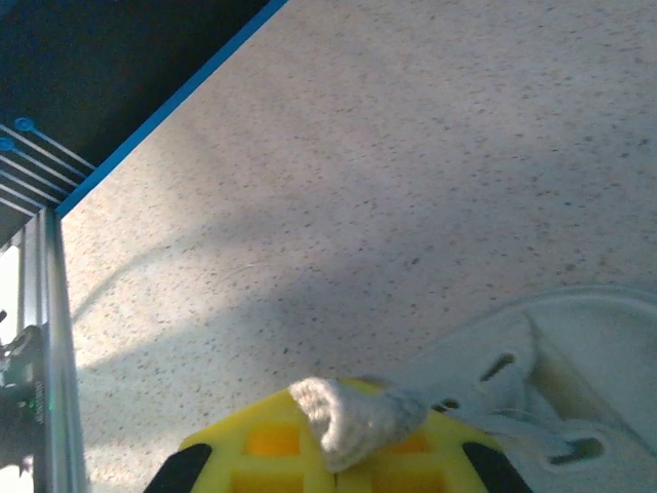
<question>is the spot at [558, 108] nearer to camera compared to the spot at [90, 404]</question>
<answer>Yes</answer>
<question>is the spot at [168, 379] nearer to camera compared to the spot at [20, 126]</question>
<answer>Yes</answer>
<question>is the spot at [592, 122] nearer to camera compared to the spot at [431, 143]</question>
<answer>Yes</answer>
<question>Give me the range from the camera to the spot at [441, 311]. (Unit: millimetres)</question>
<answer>234 mm</answer>
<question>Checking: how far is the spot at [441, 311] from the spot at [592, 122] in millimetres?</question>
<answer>147 mm</answer>
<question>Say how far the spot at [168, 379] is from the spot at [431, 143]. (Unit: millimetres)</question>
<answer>269 mm</answer>
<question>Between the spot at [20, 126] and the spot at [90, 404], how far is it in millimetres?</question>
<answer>378 mm</answer>
